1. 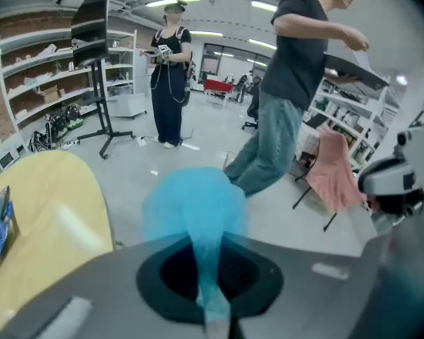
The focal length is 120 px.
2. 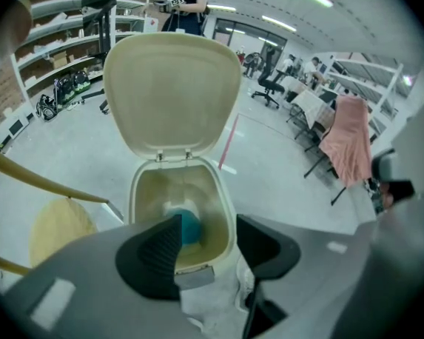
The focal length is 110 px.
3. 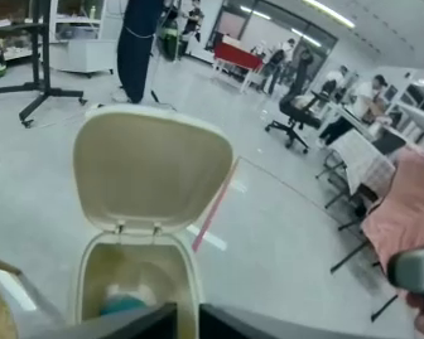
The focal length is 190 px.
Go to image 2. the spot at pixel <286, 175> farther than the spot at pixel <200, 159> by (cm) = 65
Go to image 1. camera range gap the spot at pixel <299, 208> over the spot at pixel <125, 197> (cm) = 36
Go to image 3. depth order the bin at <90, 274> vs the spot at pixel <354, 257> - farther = spot at pixel <354, 257>
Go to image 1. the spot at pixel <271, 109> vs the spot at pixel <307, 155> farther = spot at pixel <307, 155>
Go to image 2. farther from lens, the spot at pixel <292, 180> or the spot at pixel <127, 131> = spot at pixel <292, 180>
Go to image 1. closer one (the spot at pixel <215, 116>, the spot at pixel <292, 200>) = spot at pixel <292, 200>
